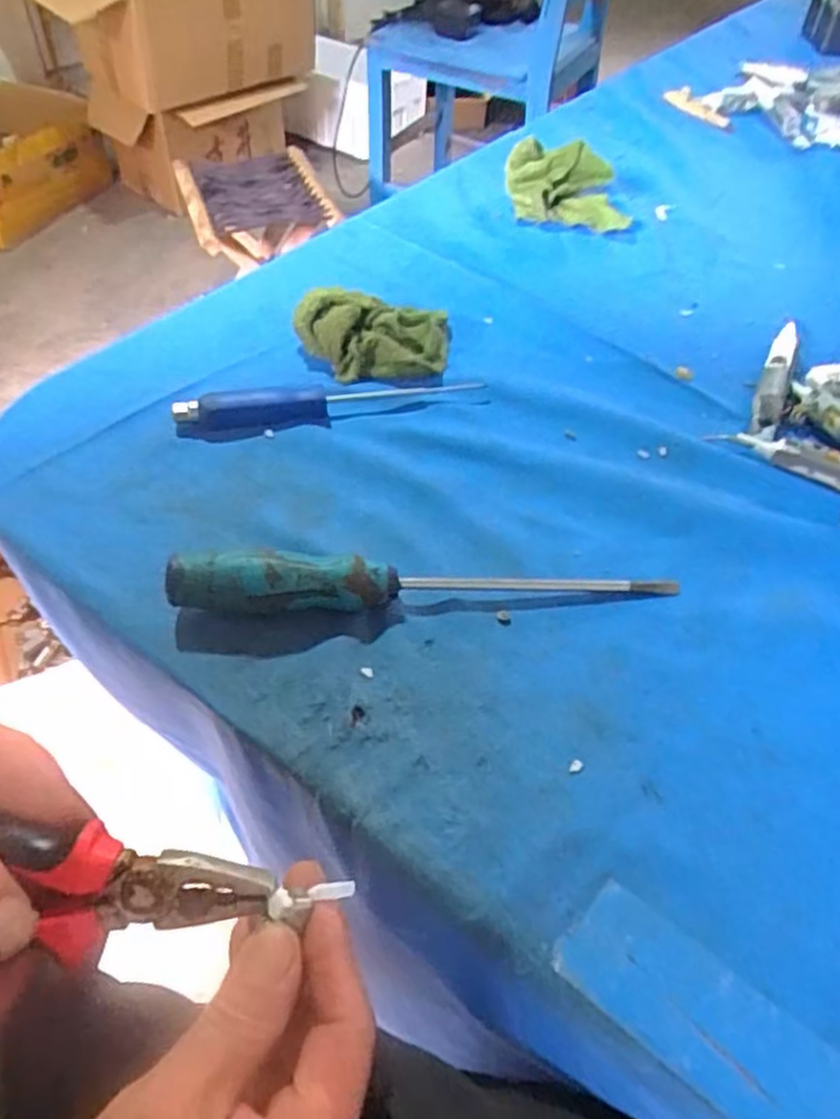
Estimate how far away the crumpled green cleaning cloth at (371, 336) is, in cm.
50.1
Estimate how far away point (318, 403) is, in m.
0.460
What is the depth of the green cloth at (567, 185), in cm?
64.2
